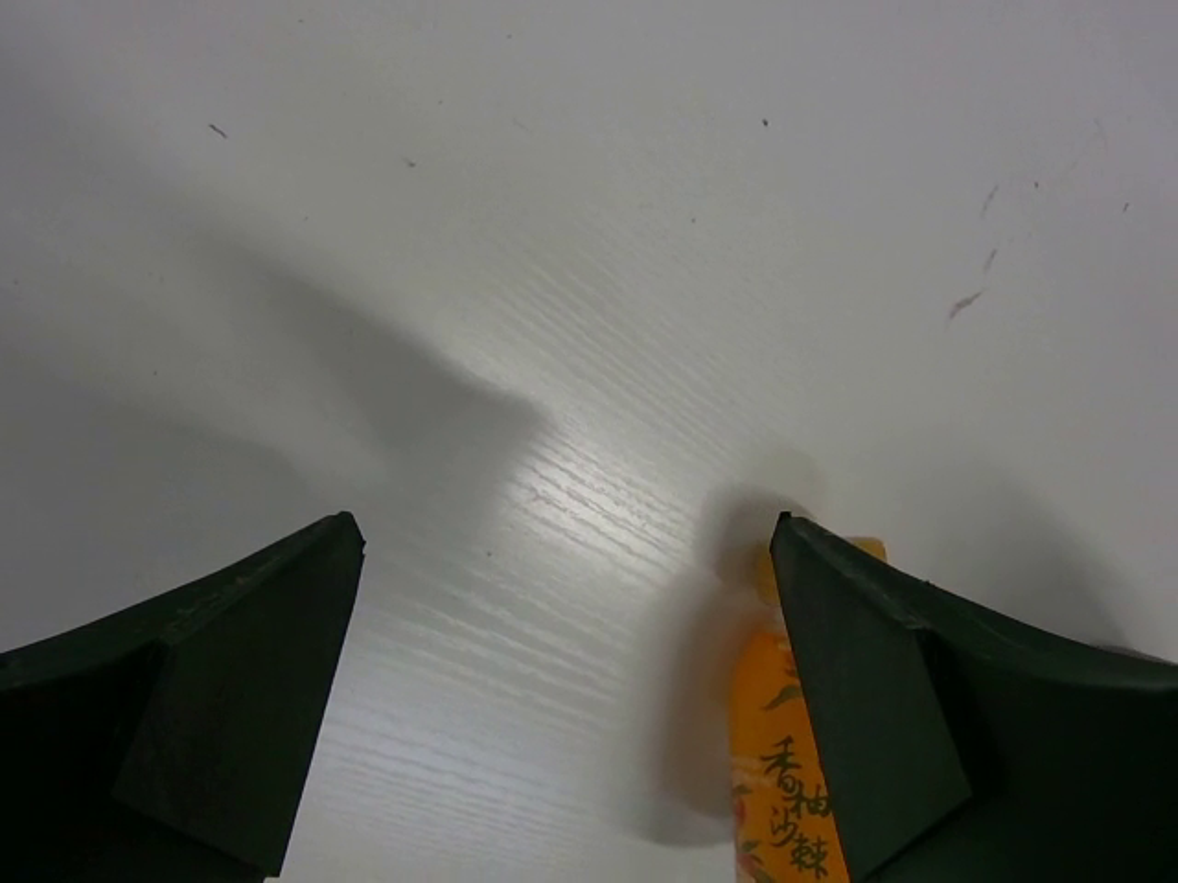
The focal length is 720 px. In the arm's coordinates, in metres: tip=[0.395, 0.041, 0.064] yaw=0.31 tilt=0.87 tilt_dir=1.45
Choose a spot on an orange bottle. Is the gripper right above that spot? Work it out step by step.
Orange bottle: pixel (786, 837)
Spot straight below the gripper: (482, 492)
Gap right in the picture ≈ 0.072 m
Gap up in the picture ≈ -0.099 m
Picture right, in the arm's axes = (cos(yaw), sin(yaw)) = (cos(0.31), sin(0.31)) = (0.952, 0.305)
Picture up, in the arm's axes = (-sin(yaw), cos(yaw)) = (-0.305, 0.952)
Move = gap right * picture right + gap up * picture up = 0.072 * (0.952, 0.305) + (-0.099) * (-0.305, 0.952) = (0.099, -0.072) m
Target = tip + move = (0.395, 0.041) + (0.099, -0.072) = (0.494, -0.031) m
Length of the move = sqrt(0.099^2 + (-0.072)^2) = 0.122 m
Lined up (within 0.02 m)? 0.122 >= 0.02, so no
